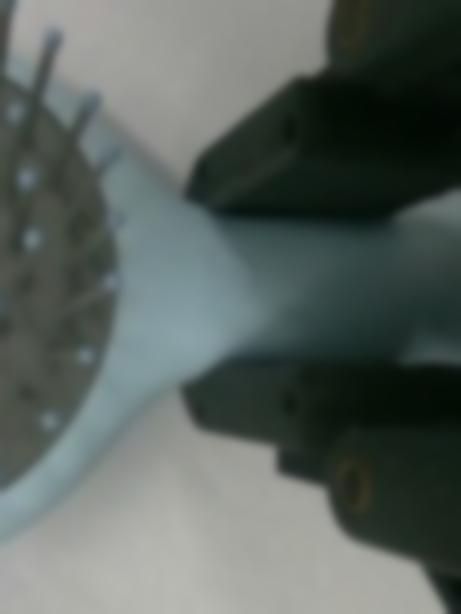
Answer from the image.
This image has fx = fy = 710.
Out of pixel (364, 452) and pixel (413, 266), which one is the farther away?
Pixel (413, 266).
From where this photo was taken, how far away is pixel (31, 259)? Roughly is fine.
8 centimeters.
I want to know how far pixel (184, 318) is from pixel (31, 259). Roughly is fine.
2 centimeters.
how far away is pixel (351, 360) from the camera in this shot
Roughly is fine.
9 centimeters.
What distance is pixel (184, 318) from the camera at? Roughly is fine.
9 centimeters.
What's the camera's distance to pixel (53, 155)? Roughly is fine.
9 centimeters.
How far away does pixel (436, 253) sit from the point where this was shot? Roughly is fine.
9 centimeters.
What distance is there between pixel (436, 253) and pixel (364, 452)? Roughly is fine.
4 centimeters.
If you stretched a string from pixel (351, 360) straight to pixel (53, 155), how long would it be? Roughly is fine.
4 centimeters.
